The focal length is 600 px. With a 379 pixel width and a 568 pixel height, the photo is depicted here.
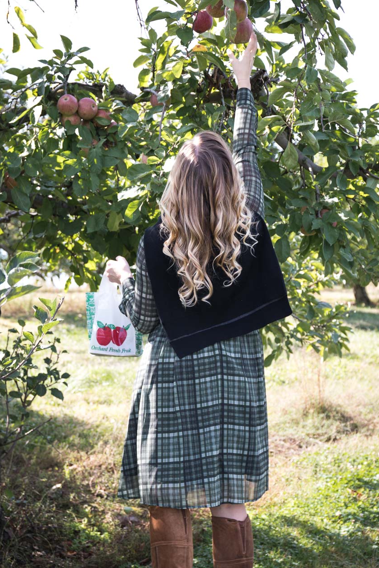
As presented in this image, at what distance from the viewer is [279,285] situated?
1.88 meters

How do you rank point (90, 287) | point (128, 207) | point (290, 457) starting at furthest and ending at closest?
point (290, 457)
point (90, 287)
point (128, 207)

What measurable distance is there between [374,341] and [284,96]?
850 cm

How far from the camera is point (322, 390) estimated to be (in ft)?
20.2

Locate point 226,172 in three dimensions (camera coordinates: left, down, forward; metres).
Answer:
(-0.11, -0.34, 1.82)

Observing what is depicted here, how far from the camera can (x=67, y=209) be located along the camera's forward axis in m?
3.02

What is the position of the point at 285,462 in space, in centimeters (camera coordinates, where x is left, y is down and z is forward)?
(-74, 137, 460)

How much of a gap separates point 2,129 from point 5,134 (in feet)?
0.26

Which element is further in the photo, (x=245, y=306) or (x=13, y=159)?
(x=13, y=159)

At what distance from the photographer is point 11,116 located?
8.11ft

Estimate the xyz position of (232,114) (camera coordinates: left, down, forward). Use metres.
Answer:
(-0.18, -0.72, 2.55)

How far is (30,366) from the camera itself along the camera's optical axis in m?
2.08

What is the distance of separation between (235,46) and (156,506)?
182 centimetres

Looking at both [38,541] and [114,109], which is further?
[38,541]

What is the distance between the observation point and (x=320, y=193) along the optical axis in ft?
7.96

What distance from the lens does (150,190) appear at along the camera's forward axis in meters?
2.19

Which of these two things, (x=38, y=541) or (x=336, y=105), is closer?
(x=336, y=105)

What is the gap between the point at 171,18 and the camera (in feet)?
6.83

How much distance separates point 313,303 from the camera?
3474 mm

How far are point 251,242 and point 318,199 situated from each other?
1.97 ft

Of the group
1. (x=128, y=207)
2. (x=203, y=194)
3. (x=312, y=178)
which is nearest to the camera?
(x=203, y=194)

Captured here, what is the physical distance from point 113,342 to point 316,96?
3.79ft

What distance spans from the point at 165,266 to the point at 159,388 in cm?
38
